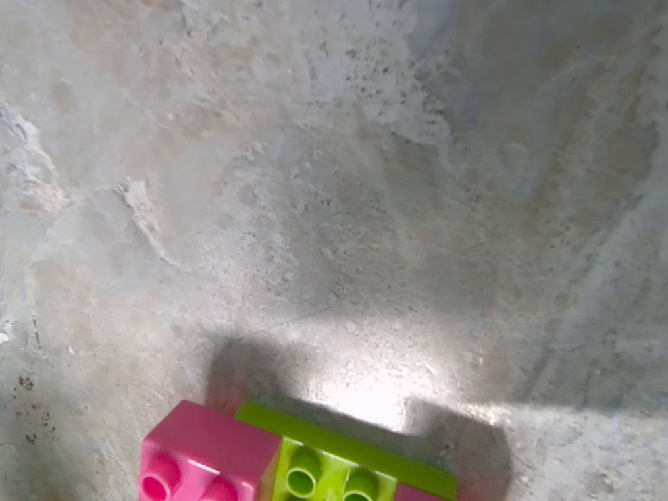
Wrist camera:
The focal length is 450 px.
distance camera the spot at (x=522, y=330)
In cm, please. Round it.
11 cm

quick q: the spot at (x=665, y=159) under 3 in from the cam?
No

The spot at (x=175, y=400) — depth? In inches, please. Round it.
6 in

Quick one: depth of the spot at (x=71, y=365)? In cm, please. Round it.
15 cm

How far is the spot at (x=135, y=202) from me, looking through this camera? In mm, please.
128 mm

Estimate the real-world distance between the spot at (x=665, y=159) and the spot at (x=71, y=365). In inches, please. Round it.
7 in

